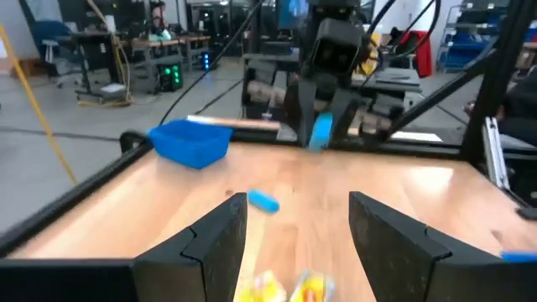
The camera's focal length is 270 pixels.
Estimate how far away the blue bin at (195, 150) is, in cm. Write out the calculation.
Physical span ≈ 15.8 cm
Edge pixels: (149, 137), (226, 150)
Apparent span = √((226 - 149)² + (150 - 137)²) = 78 px
Distance = focal length · physical span / apparent span = 270 · 15.8 / 78 = 54.7 cm
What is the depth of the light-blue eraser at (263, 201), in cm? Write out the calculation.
Physical span ≈ 6.0 cm
Edge pixels: (247, 193), (279, 209)
Apparent span = √((279 - 247)² + (209 - 193)²) = 36 px
Distance = focal length · physical span / apparent span = 270 · 6.0 / 36 = 45.0 cm
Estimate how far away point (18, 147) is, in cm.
252.3
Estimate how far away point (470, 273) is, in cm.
4.8
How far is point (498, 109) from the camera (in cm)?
55.0
